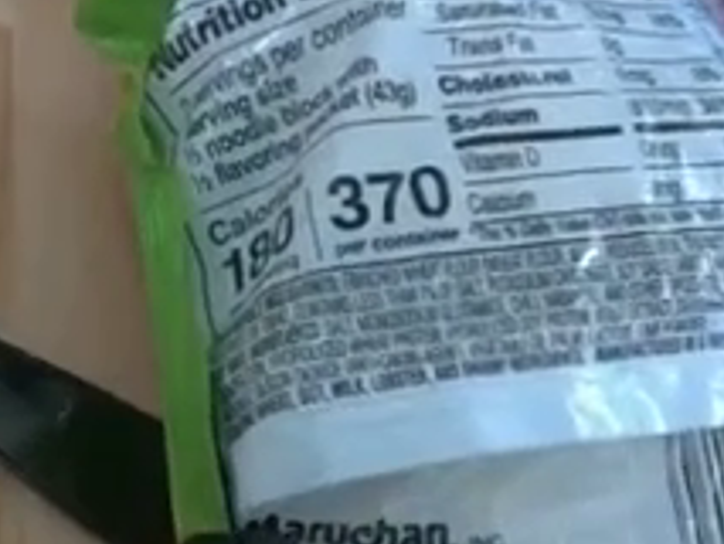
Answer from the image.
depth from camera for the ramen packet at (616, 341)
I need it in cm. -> Roughly 11.5 cm.
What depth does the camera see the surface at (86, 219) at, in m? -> Looks like 0.146 m.
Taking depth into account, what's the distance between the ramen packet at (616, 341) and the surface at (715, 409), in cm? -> Around 1.1 cm, point to point.
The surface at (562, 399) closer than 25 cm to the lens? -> yep
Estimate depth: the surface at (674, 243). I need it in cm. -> About 12.2 cm.
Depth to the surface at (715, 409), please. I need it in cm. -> Close to 11.4 cm.
